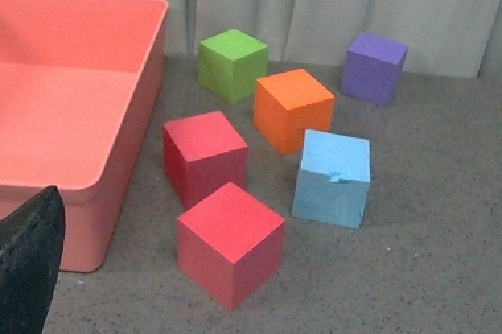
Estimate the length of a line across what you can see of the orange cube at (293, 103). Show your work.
True span ≈ 8.1 cm
Edges: (261, 131), (319, 82)
Apparent span = √((319 - 261)² + (131 - 82)²) = 76 px
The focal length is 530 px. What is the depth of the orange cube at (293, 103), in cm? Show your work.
Depth = focal length × true span / apparent span = 530 × 8.1 / 76 = 56.5 cm
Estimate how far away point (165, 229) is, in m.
0.462
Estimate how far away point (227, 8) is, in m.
0.694
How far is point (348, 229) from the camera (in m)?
0.475
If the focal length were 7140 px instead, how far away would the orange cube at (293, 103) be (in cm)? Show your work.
Depth = focal length × true span / apparent span = 7140 × 8.1 / 76 = 761.0 cm
